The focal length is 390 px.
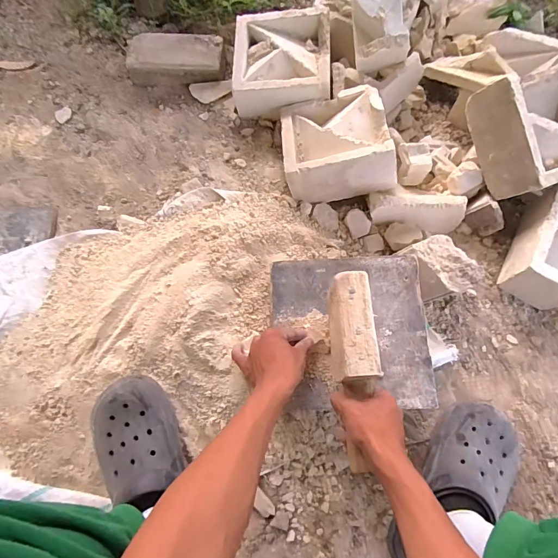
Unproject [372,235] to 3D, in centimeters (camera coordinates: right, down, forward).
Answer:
(18.1, -8.3, 74.5)

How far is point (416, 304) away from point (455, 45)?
2.209 feet

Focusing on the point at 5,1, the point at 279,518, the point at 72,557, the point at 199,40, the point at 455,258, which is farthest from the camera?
the point at 5,1

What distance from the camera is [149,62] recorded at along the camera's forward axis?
2.779 ft

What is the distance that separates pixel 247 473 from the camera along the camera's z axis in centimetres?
35.6

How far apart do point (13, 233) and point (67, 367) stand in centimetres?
31.2

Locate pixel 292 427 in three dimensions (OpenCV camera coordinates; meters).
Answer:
(0.022, 0.233, 0.609)

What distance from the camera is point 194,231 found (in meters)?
0.69

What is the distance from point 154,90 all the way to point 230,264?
0.51 metres

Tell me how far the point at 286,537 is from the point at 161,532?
380 mm

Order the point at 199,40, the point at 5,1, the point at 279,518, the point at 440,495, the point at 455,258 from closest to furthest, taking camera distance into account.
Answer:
the point at 440,495
the point at 279,518
the point at 455,258
the point at 199,40
the point at 5,1

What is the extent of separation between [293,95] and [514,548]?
0.78 meters

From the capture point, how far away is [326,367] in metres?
0.60

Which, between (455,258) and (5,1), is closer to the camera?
(455,258)

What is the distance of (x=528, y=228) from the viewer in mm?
726

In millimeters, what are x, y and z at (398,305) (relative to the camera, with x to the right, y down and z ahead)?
(190, 42, 616)

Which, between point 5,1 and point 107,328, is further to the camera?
point 5,1

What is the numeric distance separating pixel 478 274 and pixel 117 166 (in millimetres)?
729

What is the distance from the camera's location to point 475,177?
742 mm

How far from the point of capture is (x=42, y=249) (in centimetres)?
72.6

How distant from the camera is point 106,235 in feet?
2.43

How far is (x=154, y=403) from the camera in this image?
0.54 meters

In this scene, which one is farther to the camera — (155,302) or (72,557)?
(155,302)
